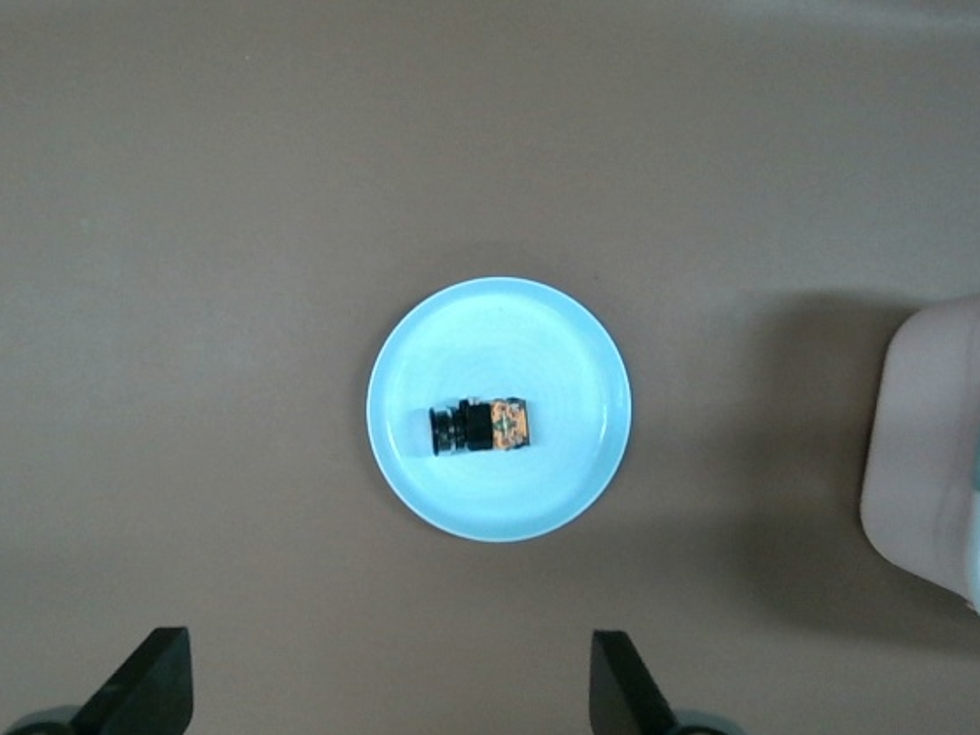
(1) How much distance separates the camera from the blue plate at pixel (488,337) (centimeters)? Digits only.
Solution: 48.9
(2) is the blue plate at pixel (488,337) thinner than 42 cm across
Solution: yes
